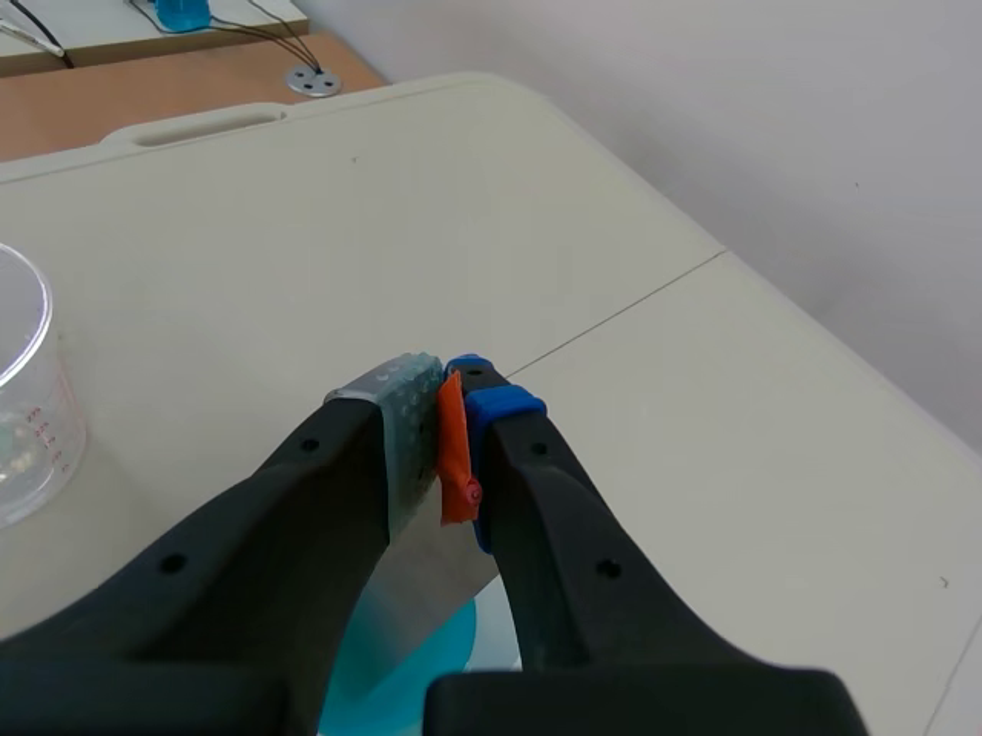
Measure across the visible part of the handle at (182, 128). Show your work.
Actual span ≈ 12.1 cm
Opposite edges: (107, 144), (289, 107)
Span in pixels = √((289 − 107)² + (144 − 107)²) = 186 px
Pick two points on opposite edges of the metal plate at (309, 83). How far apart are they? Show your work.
Actual span ≈ 7.6 cm
Opposite edges: (285, 76), (341, 87)
Span in pixels = √((341 − 285)² + (87 − 76)²) = 57 px
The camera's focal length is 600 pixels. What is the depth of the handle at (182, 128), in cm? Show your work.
Depth = focal length × actual span ÷ span in pixels = 600 × 12.1 ÷ 186 = 39.0 cm
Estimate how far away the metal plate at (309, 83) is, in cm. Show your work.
Depth = focal length × actual span ÷ span in pixels = 600 × 7.6 ÷ 57 = 80.0 cm
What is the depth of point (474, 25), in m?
0.713
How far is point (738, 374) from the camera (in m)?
0.375
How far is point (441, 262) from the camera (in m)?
0.373
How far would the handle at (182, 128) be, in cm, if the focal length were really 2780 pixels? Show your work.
Depth = focal length × actual span ÷ span in pixels = 2780 × 12.1 ÷ 186 = 180.8 cm
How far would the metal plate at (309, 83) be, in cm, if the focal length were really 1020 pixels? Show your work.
Depth = focal length × actual span ÷ span in pixels = 1020 × 7.6 ÷ 57 = 136.0 cm
